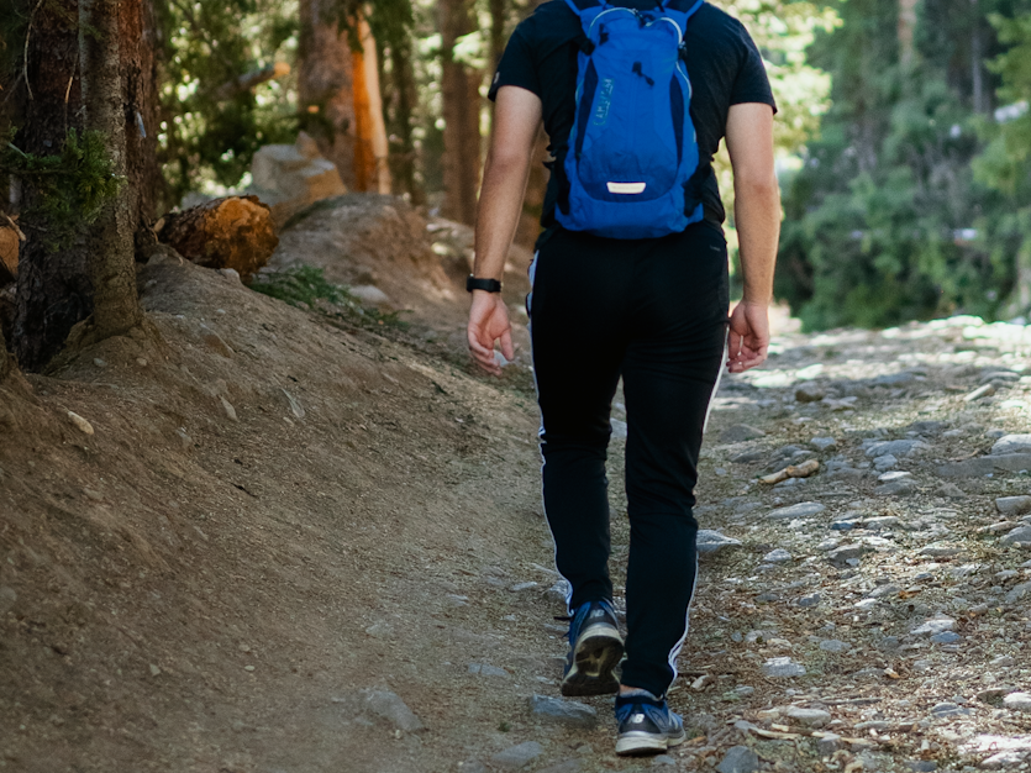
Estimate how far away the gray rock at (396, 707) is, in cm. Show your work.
Endpoints: (363, 694), (422, 725)
Physical size ~ 17.9 cm
Apparent size = sqrt((422 - 363)**2 + (725 - 694)**2) = 67 px
Focal length ~ 1590 px
Distance = focal length * physical size / apparent size = 1590 * 17.9 / 67 = 424.8 cm
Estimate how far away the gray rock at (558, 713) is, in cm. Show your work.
Endpoints: (526, 704), (597, 717)
Physical size ~ 20.6 cm
Apparent size = sqrt((597 - 526)**2 + (717 - 704)**2) = 72 px
Distance = focal length * physical size / apparent size = 1590 * 20.6 / 72 = 454.9 cm
